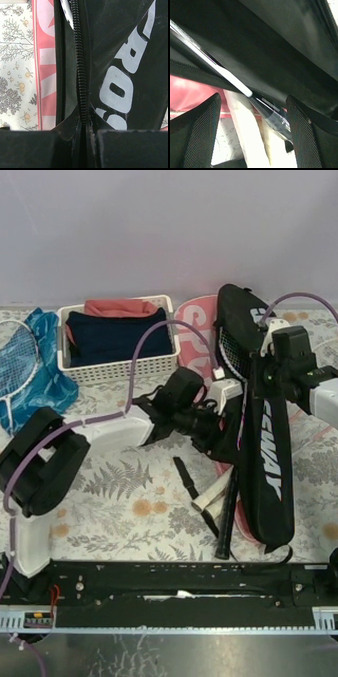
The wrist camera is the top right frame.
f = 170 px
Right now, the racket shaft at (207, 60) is 63 millimeters from the gripper tips.
